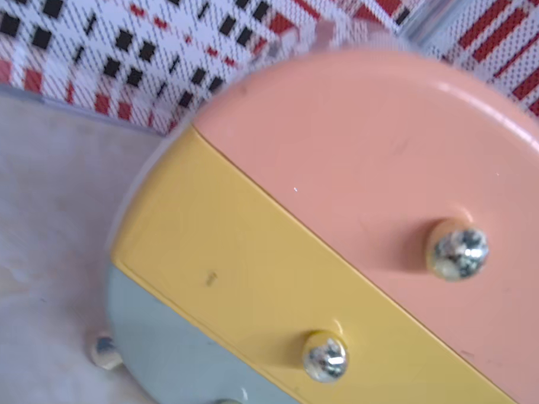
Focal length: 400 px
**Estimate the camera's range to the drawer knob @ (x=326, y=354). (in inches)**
approx. 7.3in

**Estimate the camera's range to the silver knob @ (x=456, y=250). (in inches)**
approx. 5.9in

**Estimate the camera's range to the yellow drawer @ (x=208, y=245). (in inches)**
approx. 7.0in

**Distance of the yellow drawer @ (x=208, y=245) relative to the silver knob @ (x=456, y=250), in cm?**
approx. 9.8cm

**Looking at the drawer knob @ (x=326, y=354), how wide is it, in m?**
approx. 0.020m

